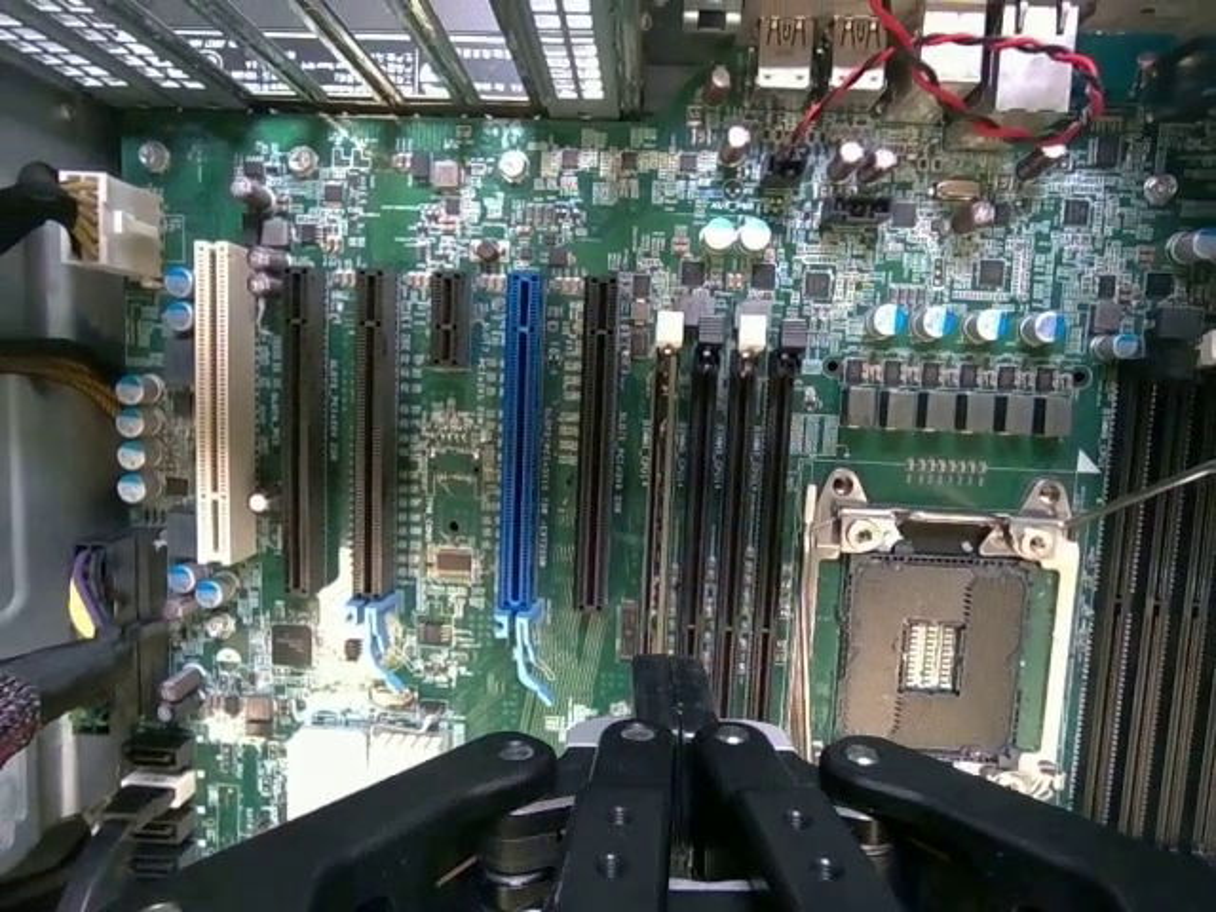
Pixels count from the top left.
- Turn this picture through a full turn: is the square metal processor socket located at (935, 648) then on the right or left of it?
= right
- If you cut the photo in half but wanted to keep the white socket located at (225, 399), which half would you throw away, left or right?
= right
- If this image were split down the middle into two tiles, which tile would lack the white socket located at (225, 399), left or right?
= right
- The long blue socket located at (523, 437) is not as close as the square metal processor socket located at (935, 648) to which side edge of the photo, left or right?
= right
